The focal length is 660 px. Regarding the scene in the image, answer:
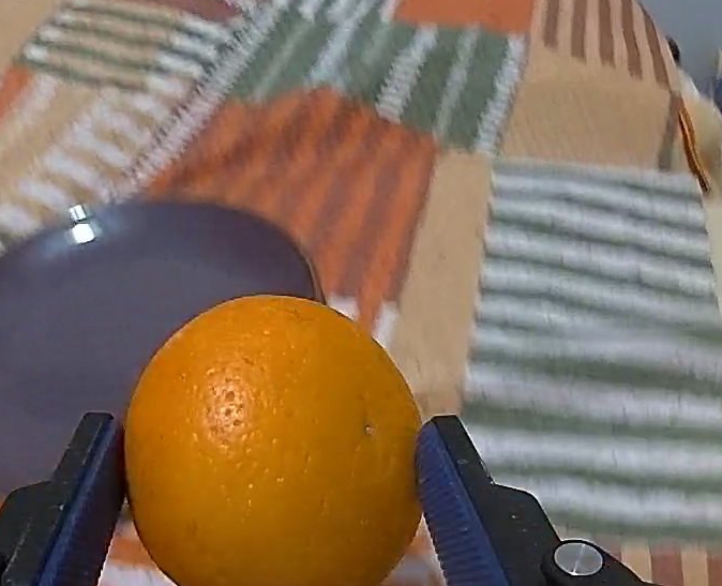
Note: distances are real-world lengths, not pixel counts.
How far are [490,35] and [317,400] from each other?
0.42 m

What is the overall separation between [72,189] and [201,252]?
0.11 metres

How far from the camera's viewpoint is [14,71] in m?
0.47

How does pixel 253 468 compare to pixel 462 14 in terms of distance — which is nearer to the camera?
pixel 253 468

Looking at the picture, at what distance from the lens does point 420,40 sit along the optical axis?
18.38 inches

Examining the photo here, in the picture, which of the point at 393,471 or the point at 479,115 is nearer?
the point at 393,471

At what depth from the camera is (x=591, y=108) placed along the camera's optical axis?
1.468ft

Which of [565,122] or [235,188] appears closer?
[235,188]

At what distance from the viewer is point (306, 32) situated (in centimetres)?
49.5

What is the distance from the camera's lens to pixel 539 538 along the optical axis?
0.280 ft

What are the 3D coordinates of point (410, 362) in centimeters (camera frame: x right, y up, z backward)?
(2.0, -2.8, -26.6)

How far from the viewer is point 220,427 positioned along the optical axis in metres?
0.10

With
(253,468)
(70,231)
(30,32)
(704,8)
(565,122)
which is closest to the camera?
(253,468)

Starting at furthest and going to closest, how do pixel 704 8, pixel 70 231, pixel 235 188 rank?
pixel 704 8 → pixel 235 188 → pixel 70 231

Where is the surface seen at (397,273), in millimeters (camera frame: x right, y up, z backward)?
(17, 9, -311)

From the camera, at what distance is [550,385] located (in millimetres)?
261

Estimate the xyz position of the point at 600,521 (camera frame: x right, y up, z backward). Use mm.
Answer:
(90, -83, -223)

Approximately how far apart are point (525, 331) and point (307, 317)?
0.601 ft

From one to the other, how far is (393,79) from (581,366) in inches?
9.95

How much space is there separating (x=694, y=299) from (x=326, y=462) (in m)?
0.27

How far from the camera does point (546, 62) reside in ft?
1.49

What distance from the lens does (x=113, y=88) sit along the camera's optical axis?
47.7 cm

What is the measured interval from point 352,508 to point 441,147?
0.36 meters
